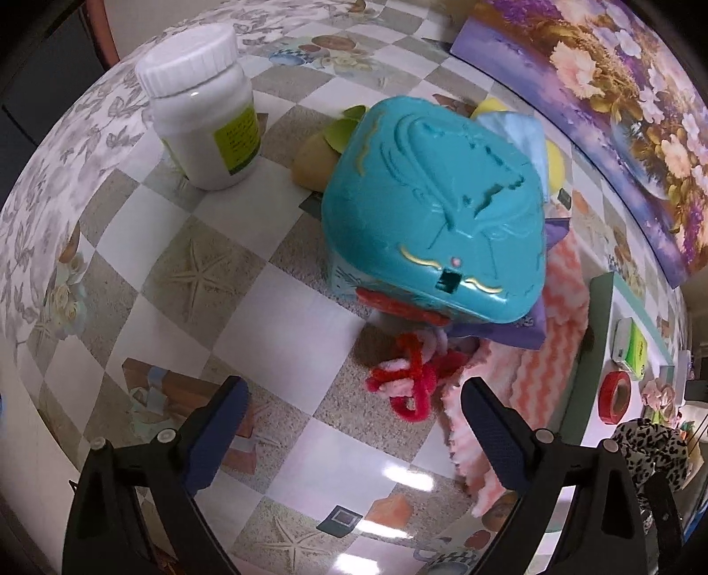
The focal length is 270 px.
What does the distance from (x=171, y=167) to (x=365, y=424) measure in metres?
0.222

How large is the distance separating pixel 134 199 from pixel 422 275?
0.207 metres

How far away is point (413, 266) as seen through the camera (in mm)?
71

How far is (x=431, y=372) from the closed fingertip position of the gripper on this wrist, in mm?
39

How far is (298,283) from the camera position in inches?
5.91

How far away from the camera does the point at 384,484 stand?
0.136m

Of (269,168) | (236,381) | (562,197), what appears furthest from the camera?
(562,197)

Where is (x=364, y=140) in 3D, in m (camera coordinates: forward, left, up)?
(0.076, -0.004, 0.052)

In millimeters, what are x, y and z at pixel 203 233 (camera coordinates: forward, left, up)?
(147, 93, 44)

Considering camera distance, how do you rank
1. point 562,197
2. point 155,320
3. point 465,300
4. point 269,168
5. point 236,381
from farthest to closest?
point 562,197, point 269,168, point 155,320, point 236,381, point 465,300

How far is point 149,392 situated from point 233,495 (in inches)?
3.15

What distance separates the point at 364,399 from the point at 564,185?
0.291m

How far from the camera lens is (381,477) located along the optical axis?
0.447ft

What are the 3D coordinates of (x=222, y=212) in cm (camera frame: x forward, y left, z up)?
(15.1, 8.2, 5.8)

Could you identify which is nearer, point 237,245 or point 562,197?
point 237,245

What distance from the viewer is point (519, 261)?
75 millimetres

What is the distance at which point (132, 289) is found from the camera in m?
0.134

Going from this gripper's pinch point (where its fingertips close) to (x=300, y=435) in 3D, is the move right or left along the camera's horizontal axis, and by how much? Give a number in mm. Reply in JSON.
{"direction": "left", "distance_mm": 28}

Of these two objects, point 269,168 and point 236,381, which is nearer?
point 236,381

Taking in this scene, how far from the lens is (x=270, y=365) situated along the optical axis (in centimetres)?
14.0

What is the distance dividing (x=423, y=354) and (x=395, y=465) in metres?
0.072

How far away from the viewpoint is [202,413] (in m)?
0.080

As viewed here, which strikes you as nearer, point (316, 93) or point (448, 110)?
point (448, 110)

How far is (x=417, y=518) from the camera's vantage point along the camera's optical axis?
0.133 metres

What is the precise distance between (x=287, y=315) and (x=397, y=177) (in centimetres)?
9.8

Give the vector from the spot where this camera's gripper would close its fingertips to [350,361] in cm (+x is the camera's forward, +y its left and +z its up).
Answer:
(1.6, 0.1, 0.3)

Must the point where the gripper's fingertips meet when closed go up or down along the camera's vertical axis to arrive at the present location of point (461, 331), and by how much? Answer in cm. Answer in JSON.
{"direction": "up", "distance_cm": 2.0}
